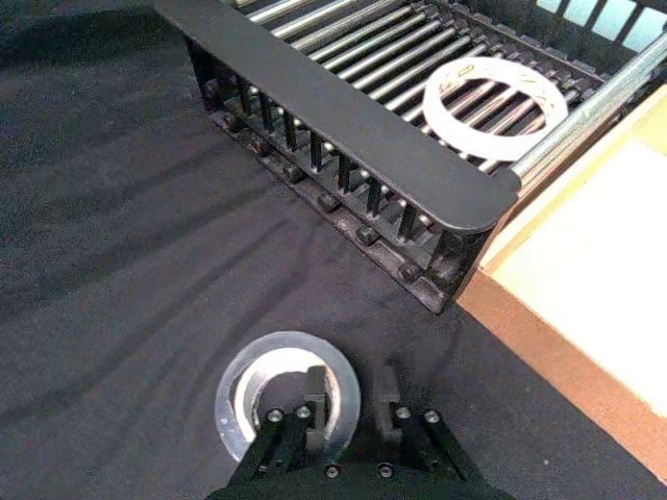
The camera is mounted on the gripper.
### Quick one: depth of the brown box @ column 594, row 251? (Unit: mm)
235mm

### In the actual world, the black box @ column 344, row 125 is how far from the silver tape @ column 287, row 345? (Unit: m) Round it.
0.10m

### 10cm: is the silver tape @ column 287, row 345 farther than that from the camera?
yes

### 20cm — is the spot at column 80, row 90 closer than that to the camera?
no

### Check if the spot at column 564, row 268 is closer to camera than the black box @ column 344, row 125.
no

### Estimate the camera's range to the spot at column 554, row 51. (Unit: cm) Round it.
31cm

